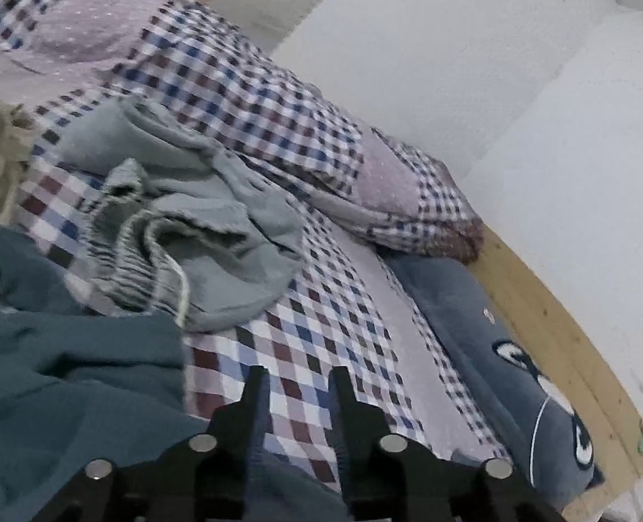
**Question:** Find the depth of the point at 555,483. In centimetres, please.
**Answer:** I'd say 51.1 cm.

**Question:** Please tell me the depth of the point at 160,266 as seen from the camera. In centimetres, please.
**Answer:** 25.0 cm or so.

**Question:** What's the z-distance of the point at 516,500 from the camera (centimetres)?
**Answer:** Approximately 5.2 cm.

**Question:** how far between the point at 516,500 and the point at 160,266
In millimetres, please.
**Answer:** It's about 263 mm.

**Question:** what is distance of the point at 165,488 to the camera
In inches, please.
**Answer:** Somewhere near 2.2 in.

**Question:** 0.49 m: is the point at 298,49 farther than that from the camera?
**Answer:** yes

